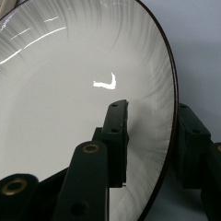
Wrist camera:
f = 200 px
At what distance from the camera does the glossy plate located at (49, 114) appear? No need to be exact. 15 centimetres
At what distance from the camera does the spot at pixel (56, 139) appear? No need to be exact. 14 centimetres
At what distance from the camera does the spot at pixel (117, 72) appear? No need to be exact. 13 centimetres
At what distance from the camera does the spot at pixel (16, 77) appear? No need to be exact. 18 centimetres
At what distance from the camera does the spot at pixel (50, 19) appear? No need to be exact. 16 centimetres
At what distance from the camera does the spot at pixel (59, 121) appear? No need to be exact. 14 centimetres
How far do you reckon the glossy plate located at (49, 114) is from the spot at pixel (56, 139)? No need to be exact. 2 centimetres
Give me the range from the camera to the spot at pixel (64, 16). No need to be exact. 16 centimetres
